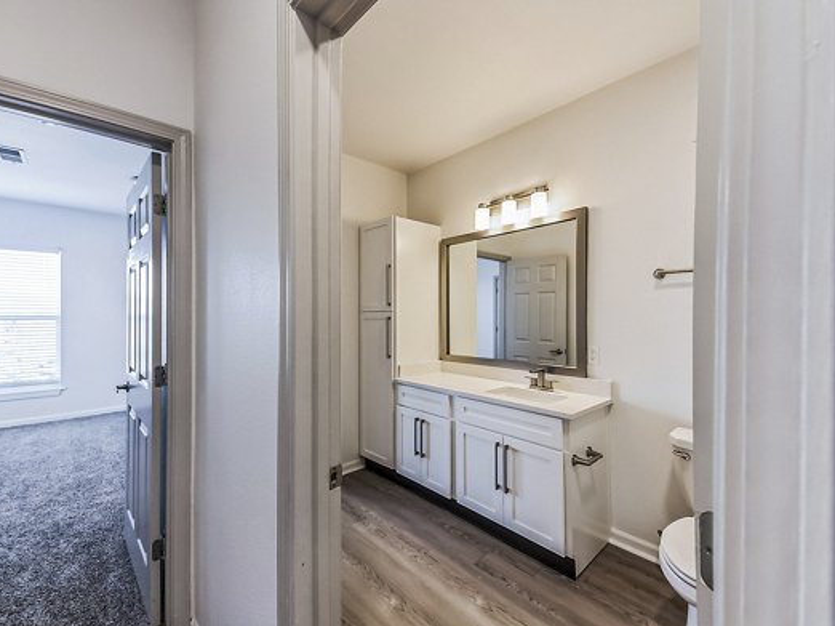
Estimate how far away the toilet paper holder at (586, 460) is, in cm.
204.5
